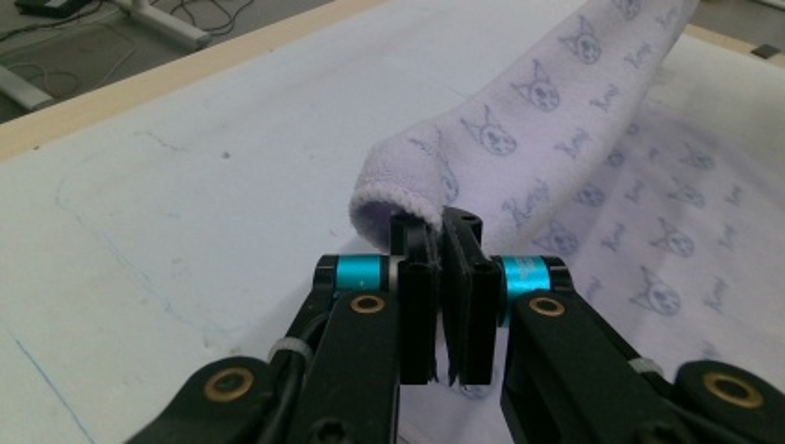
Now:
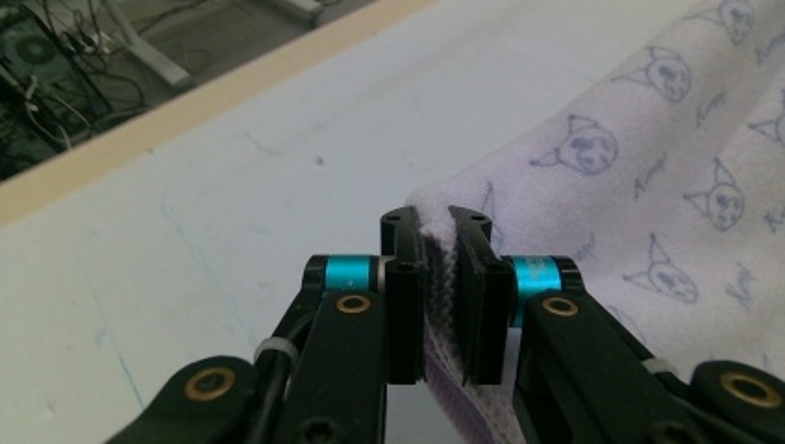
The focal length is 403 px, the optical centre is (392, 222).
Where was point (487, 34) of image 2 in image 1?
[372, 55]
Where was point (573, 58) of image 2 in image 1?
[441, 75]
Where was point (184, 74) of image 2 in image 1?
[44, 97]
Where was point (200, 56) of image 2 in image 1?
[66, 79]
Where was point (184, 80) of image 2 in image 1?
[45, 104]
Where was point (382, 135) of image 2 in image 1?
[284, 133]
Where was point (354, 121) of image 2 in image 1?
[257, 121]
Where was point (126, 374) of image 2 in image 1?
[26, 356]
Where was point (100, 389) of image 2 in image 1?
out of view
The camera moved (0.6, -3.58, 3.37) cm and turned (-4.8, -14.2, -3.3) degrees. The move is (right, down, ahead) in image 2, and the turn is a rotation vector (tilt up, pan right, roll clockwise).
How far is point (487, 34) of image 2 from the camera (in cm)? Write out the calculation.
In image 1: (372, 55)
Lens distortion: small
Corrected for the turn = (372, 55) rotated by (4.8, 14.2, 3.3) degrees = (486, 12)
Parallax in y = 12 - 34 = -22 px
Pixels from centre = 12 - 222 = -210 px
Depth = (focal length * move down - pixels from centre * move ahead) / parallax = (403 * (-3.58) - (-210) * 3.37) / (-22) = (-1442.74 - (-707.7)) / (-22) = -735.04 / (-22) = 33.4 cm
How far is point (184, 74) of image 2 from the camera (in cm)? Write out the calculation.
In image 1: (44, 97)
Lens distortion: small
Corrected for the turn = (44, 97) rotated by (4.8, 14.2, 3.3) degrees = (190, 67)
Parallax in y = 67 - 74 = -7 px, too small to triangulate
Depth by eye ≈ 134.3 cm
